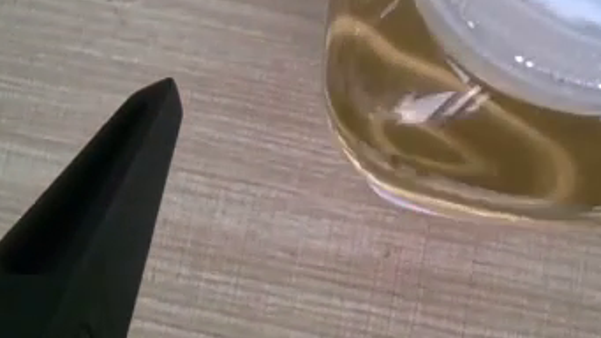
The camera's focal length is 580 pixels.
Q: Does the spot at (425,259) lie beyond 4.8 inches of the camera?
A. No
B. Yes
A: B. Yes
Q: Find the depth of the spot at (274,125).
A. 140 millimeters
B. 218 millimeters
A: B. 218 millimeters
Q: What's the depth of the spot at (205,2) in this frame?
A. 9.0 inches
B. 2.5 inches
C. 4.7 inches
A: A. 9.0 inches
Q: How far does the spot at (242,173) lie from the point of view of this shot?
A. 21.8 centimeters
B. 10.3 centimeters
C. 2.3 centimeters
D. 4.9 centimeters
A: A. 21.8 centimeters
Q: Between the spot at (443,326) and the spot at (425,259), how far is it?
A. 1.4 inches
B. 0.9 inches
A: B. 0.9 inches
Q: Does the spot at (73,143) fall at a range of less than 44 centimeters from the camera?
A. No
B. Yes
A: B. Yes
